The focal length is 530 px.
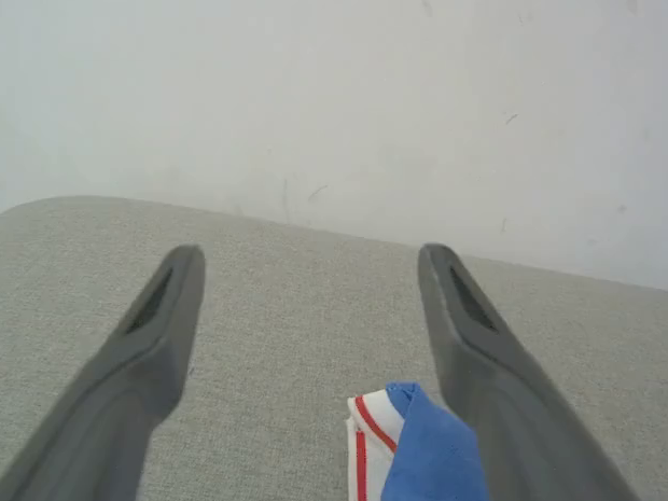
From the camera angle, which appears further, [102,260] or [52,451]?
[102,260]

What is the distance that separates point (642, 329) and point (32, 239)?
1.730 feet

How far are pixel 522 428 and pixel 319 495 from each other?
8.75 inches

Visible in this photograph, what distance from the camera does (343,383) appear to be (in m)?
0.33

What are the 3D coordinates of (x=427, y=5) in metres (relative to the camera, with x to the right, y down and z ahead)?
(0.096, -0.252, 0.531)

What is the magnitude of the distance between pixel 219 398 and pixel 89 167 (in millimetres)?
474

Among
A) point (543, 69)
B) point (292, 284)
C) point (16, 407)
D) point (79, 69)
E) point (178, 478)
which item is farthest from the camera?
point (79, 69)

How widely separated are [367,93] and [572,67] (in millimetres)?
218

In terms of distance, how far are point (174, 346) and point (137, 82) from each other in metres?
0.60

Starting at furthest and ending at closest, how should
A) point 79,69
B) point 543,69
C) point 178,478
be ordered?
1. point 79,69
2. point 543,69
3. point 178,478

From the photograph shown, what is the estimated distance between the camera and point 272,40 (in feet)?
1.86

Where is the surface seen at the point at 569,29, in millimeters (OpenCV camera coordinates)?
(241, -227, 527)

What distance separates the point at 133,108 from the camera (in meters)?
0.62

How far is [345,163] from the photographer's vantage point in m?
0.62

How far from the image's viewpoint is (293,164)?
2.075 ft

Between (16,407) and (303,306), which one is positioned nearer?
(16,407)

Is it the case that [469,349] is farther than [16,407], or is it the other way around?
[16,407]

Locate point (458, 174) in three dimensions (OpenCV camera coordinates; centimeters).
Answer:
(14.5, -9.0, 61.5)

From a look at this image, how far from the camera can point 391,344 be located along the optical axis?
369mm

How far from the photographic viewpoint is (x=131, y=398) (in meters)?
0.08

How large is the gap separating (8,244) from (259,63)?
1.021ft

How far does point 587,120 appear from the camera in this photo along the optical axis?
0.57m

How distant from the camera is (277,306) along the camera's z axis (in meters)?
0.39
